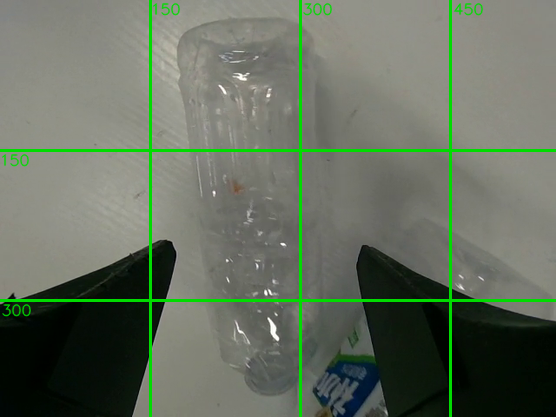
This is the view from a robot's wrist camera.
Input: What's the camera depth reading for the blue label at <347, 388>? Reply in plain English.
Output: Its depth is about 7.4 inches.
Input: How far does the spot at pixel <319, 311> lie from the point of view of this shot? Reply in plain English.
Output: 9.0 inches from the camera.
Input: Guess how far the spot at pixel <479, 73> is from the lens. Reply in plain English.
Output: Around 7.4 inches.
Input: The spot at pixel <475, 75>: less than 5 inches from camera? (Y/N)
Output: N
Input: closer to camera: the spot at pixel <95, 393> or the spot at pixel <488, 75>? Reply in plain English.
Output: Pretty sure it's the spot at pixel <95, 393>.
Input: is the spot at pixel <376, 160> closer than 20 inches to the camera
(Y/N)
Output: Y
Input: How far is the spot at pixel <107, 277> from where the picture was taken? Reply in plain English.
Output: Its depth is about 3.9 inches.
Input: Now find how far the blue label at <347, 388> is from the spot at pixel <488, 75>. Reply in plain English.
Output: About 7.6 inches.
